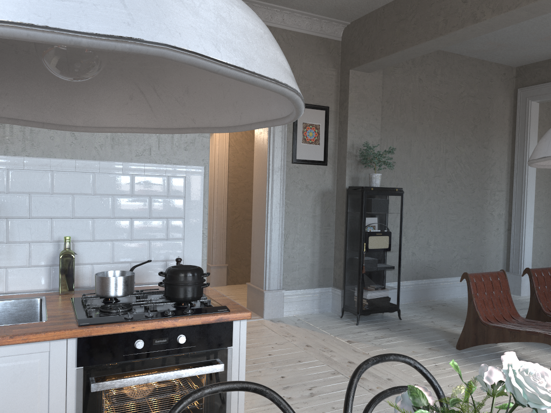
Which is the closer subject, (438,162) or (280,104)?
(280,104)

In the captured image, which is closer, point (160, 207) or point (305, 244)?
point (160, 207)

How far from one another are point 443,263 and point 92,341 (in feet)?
17.7

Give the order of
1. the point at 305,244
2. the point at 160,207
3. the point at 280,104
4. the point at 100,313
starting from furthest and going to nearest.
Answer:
1. the point at 305,244
2. the point at 160,207
3. the point at 100,313
4. the point at 280,104

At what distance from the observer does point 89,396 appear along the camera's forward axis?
1.82 m

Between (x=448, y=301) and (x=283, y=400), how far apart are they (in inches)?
219

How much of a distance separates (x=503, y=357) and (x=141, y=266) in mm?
2169

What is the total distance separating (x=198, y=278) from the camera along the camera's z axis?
2.10m

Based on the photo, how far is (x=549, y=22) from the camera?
16.9ft

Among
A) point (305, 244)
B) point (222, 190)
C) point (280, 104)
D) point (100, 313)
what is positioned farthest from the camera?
point (222, 190)

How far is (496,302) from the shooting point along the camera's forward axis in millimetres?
4284

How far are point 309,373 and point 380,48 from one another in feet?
10.6

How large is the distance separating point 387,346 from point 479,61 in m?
4.32

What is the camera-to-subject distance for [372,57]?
16.4ft

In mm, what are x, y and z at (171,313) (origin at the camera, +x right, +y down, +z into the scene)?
(-513, 443, 1969)

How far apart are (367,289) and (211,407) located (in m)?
3.21

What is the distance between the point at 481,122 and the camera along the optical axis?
6.66 m

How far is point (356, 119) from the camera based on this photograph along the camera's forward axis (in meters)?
5.41

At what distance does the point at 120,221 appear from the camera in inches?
99.3

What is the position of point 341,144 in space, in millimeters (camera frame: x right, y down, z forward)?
(526, -712, 5464)

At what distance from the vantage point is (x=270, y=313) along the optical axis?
5.17m

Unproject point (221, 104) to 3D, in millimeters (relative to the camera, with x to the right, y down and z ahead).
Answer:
(-82, -112, 524)

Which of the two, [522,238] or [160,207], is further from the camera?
[522,238]
